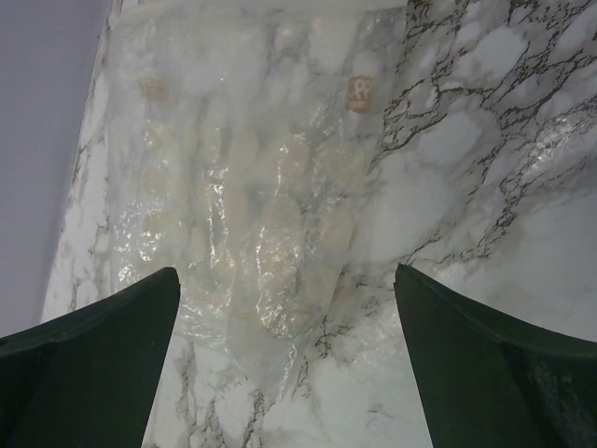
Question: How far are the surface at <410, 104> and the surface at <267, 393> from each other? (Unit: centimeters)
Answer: 25.0 cm.

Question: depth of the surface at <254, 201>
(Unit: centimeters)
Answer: 28.6 cm.

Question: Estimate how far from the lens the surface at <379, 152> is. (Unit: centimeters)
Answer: 21.8 cm.

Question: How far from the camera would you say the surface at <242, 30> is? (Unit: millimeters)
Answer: 269 mm.

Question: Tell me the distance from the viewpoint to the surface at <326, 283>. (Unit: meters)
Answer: 0.254 m.

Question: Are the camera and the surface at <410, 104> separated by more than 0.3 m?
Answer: No.

